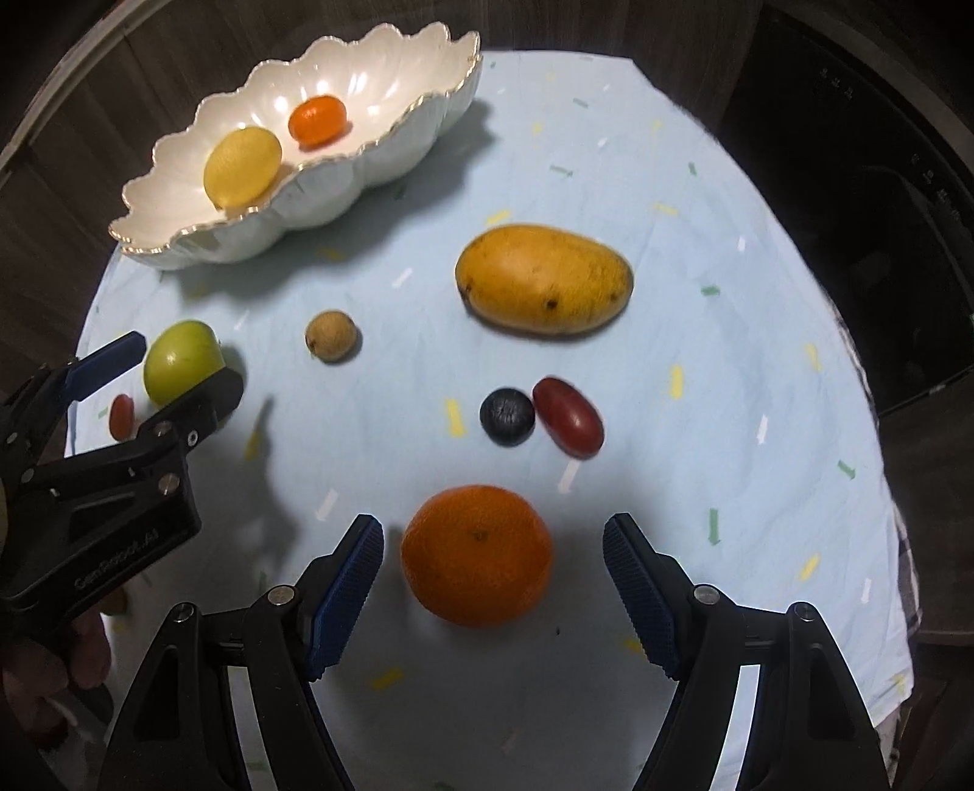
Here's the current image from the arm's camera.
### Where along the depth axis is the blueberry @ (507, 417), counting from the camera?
138 mm

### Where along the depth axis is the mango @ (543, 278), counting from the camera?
132 mm

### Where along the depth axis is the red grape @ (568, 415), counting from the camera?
133 mm

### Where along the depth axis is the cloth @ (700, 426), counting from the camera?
143 mm

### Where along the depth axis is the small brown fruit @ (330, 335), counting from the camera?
145 mm

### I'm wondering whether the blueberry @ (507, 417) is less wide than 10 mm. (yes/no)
no

